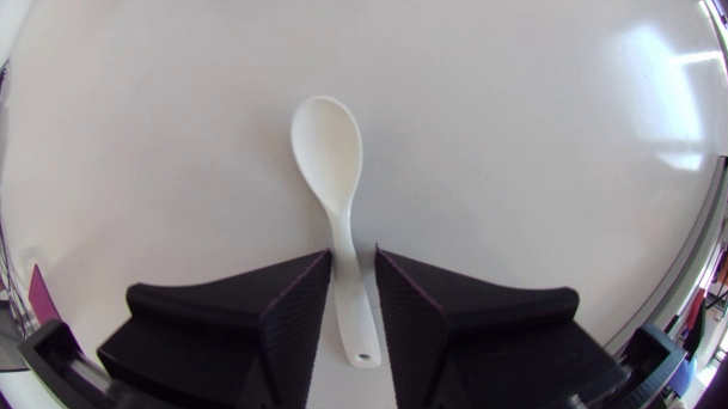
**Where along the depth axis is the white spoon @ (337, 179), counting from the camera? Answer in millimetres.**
Roughly 106 mm

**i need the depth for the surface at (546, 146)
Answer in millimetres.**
Roughly 105 mm

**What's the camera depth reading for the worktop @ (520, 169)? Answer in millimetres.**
Roughly 108 mm

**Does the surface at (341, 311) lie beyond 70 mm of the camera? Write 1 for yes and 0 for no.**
1

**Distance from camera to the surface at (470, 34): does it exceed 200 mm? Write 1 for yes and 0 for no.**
0

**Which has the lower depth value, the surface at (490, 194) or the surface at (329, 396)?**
The surface at (490, 194)

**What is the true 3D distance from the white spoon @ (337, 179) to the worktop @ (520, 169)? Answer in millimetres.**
Roughly 82 mm

